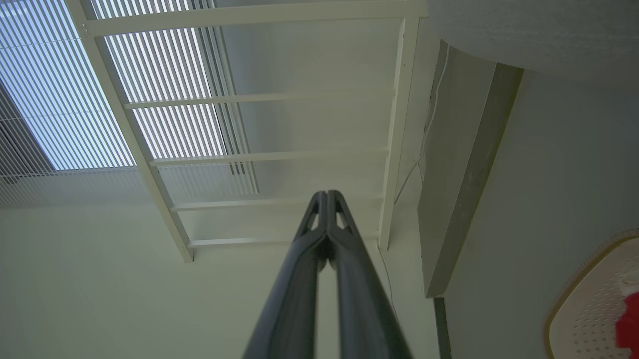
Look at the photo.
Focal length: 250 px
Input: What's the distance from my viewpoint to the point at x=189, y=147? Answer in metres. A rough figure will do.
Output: The point at x=189, y=147 sits about 0.88 metres away.
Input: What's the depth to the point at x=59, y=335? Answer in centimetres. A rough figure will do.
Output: 98 centimetres, roughly.
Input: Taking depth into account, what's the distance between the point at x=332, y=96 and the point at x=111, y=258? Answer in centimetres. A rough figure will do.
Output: I get 124 centimetres.
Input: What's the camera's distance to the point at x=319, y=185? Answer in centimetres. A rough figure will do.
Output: The point at x=319, y=185 sits about 115 centimetres away.
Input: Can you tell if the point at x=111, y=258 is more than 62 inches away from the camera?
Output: no
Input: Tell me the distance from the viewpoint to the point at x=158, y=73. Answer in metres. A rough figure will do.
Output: Somewhere near 0.75 metres.
